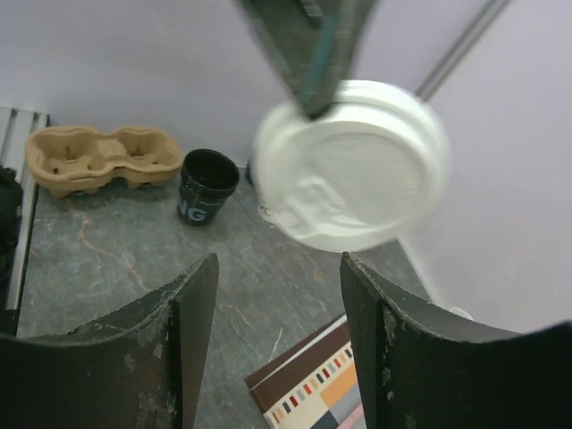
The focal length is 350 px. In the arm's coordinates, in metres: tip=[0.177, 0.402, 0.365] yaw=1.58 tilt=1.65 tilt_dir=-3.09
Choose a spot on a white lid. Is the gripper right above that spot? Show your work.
White lid: at (349, 179)
Where the gripper would land: below the image
Gap right in the image ≈ 0.017 m
Gap up in the image ≈ 0.030 m
Image right, in the arm's axes = (cos(yaw), sin(yaw)) = (cos(1.58), sin(1.58)) = (-0.009, 1.000)
Image up, in the arm's axes = (-sin(yaw), cos(yaw)) = (-1.000, -0.009)
Move = gap right × image right + gap up × image up = 0.017 × (-0.009, 1.000) + 0.030 × (-1.000, -0.009) = (-0.030, 0.017) m
Goal = tip + move = (0.177, 0.402) + (-0.030, 0.017) = (0.147, 0.419) m
Length of the move = √((-0.030)² + 0.017²) = 0.034 m
Lined up (within 0.02 m)? 0.034 ≥ 0.02, so no
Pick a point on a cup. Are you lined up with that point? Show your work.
Cup: at (209, 174)
Where the gripper would land: below the image
Gap right in the image ≈ -0.002 m
Gap up in the image ≈ 0.362 m
Image right, in the arm's axes = (cos(yaw), sin(yaw)) = (cos(1.58), sin(1.58)) = (-0.009, 1.000)
Image up, in the arm's axes = (-sin(yaw), cos(yaw)) = (-1.000, -0.009)
Move = gap right × image right + gap up × image up = -0.002 × (-0.009, 1.000) + 0.362 × (-1.000, -0.009) = (-0.362, -0.005) m
Goal = tip + move = (0.177, 0.402) + (-0.362, -0.005) = (-0.185, 0.397) m
Length of the move = √((-0.362)² + (-0.005)²) = 0.362 m
Lined up (within 0.02 m)? 0.362 ≥ 0.02, so no
